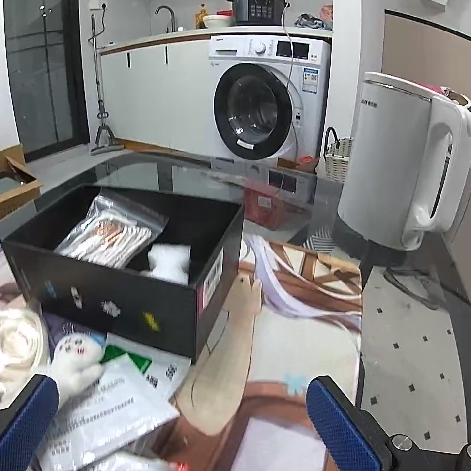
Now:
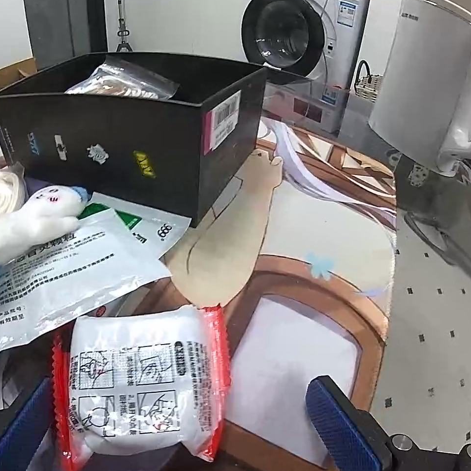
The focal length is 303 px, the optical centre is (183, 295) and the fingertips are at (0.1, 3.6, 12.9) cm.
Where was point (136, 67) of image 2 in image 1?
[129, 201]
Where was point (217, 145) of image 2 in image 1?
[208, 301]
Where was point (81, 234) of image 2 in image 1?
[105, 380]
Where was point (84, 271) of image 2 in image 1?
[112, 413]
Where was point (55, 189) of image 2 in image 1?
[79, 340]
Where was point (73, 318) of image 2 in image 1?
[109, 451]
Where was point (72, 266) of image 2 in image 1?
[102, 409]
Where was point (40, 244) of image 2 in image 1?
[76, 394]
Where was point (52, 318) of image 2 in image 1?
[93, 451]
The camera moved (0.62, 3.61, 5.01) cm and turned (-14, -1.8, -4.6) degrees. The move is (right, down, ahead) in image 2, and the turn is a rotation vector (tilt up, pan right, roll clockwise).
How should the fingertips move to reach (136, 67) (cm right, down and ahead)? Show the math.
In image 1: (129, 201)
Lens distortion: too large to triangulate
Depth ≈ 20.5 cm
Right of the camera ≈ -4.0 cm
Down from the camera ≈ -19.8 cm
Offset = (right, down, depth) - fingertips = (-4.0, -19.8, 20.5) - (0.1, 3.6, 12.9) = (-4.1, -23.4, 7.6) cm
Would the fingertips close on that exact spot? no
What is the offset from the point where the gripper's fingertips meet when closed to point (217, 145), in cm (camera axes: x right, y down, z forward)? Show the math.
In image 1: (208, 301)
Lens distortion: too large to triangulate
Depth ≈ 14.4 cm
Right of the camera ≈ 1.8 cm
Down from the camera ≈ -7.8 cm
Offset = (right, down, depth) - fingertips = (1.8, -7.8, 14.4) - (0.1, 3.6, 12.9) = (1.7, -11.4, 1.5) cm
Would the fingertips close on that exact spot? no
